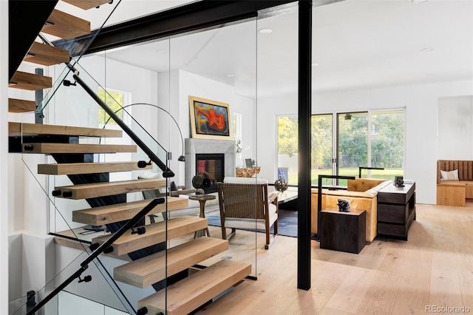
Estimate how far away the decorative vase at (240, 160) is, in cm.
321.9
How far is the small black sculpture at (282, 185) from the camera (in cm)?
563.7
